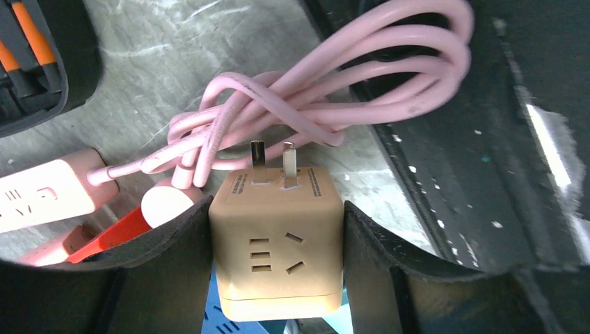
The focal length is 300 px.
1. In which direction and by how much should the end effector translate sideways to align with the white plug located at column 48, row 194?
17.5 cm left
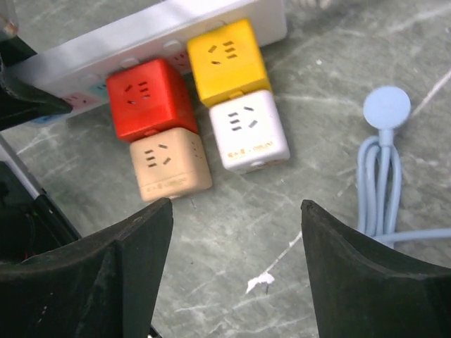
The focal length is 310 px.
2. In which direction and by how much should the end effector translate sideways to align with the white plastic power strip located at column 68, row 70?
15.3 cm left
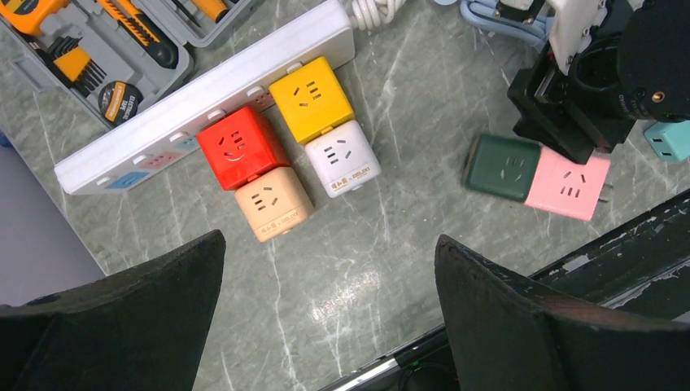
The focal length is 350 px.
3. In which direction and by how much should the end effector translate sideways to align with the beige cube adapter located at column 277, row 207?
5.9 cm left
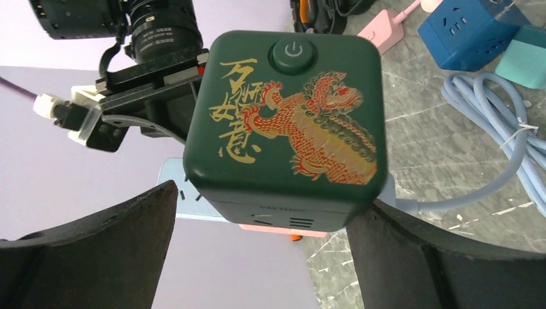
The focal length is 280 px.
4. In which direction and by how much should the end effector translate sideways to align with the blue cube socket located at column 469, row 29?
18.8 cm right
